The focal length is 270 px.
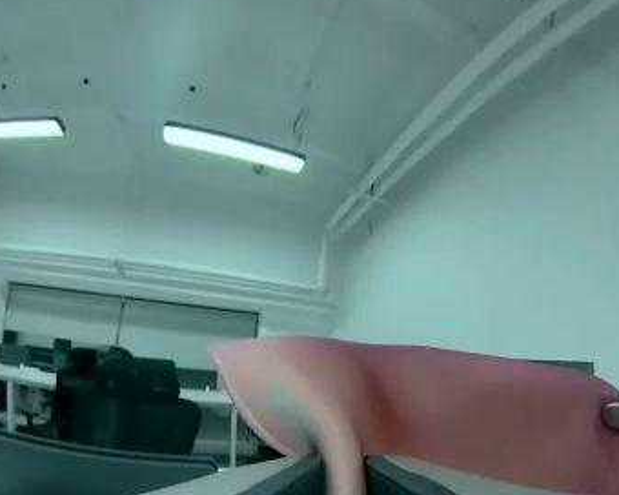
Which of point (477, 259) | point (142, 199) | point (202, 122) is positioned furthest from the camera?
point (142, 199)

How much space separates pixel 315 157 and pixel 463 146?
1491 mm

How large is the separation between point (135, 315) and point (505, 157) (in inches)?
157.20

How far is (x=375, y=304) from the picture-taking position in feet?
8.988

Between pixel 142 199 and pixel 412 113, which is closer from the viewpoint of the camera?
pixel 412 113

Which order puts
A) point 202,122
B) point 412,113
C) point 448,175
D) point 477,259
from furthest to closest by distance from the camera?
point 202,122
point 412,113
point 448,175
point 477,259

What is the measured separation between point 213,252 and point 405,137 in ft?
8.118

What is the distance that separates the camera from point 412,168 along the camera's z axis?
270.8 cm

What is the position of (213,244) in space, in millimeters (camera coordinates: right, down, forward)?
(-1179, -59, 3393)

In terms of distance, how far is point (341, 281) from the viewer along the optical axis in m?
3.788

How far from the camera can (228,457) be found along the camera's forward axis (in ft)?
8.223

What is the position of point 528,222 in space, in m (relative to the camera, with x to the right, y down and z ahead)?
(1.237, -0.207, 1.318)

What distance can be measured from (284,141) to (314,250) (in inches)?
58.77

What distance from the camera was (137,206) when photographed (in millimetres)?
3233

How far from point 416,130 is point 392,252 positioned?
3.968 feet

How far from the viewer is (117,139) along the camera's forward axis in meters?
2.742

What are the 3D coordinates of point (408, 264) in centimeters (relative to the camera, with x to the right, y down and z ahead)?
(89.0, 13.3, 237.6)

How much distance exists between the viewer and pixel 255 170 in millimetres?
2639

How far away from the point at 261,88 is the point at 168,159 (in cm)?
141.7

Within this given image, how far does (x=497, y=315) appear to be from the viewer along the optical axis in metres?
1.350

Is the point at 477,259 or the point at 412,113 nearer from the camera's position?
the point at 477,259

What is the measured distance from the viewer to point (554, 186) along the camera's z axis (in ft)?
3.934
